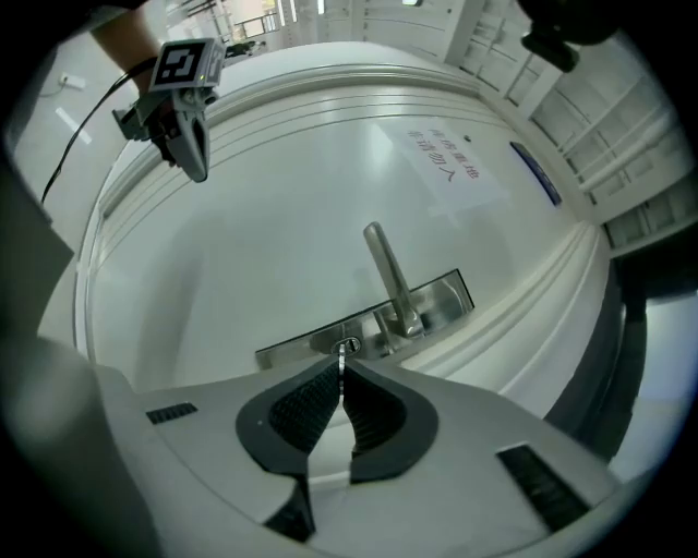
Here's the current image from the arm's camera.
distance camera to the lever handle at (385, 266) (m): 0.172
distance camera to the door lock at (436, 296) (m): 0.228
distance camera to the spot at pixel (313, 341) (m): 0.211
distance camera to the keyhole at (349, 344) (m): 0.208
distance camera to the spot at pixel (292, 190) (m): 0.272
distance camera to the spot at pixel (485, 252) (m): 0.251
